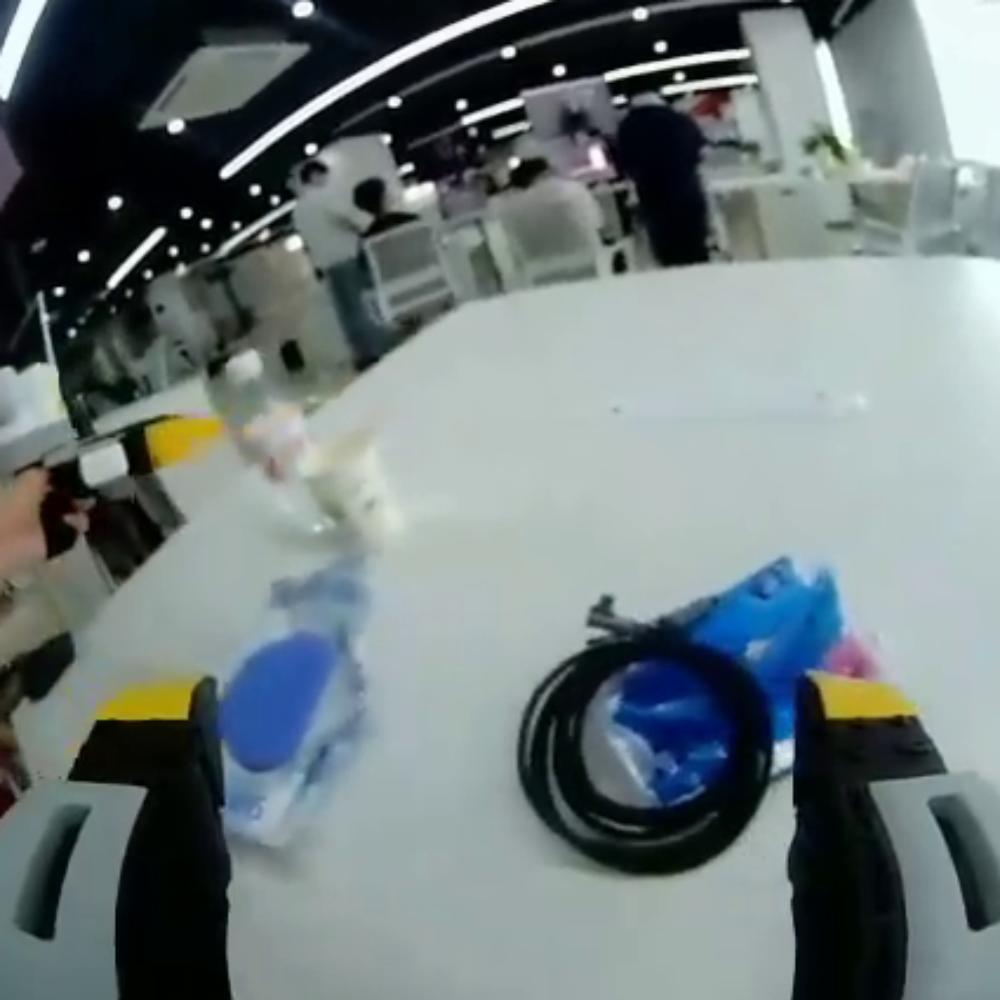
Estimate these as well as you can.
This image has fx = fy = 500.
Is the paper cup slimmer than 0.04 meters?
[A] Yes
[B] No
[B] No
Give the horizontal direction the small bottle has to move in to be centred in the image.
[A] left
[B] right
[B] right
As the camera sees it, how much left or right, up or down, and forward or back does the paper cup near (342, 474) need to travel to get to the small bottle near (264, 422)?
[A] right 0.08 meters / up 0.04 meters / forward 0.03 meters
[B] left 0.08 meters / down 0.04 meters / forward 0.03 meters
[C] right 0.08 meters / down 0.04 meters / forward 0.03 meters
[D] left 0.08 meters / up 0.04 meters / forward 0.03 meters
[D] left 0.08 meters / up 0.04 meters / forward 0.03 meters
